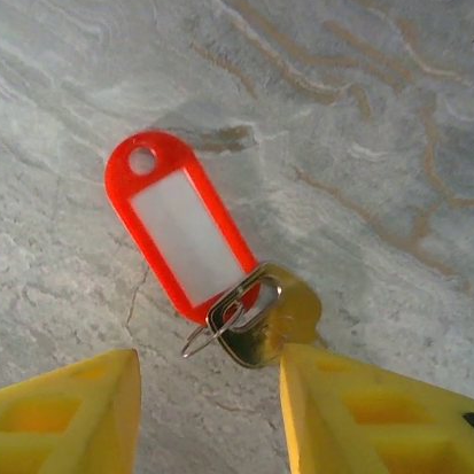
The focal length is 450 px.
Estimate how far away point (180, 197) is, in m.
0.104
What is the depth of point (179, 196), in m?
0.103
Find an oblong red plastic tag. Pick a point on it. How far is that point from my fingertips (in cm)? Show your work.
Where the fingertips would meet: pixel (210, 368), depth: about 9.3 cm
Oblong red plastic tag: pixel (172, 210), depth: about 10.4 cm
Forward = object depth - fingertip depth = 10.4 - 9.3 = 1.1 cm
Right of the fingertips: about -0.9 cm
Down from the fingertips: about -3.3 cm
Straight-line distance = sqrt(forward^2 + right^2 + down^2) = sqrt(1.1^2 + (-0.9)^2 + (-3.3)^2) = 3.6 cm
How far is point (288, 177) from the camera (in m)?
0.101
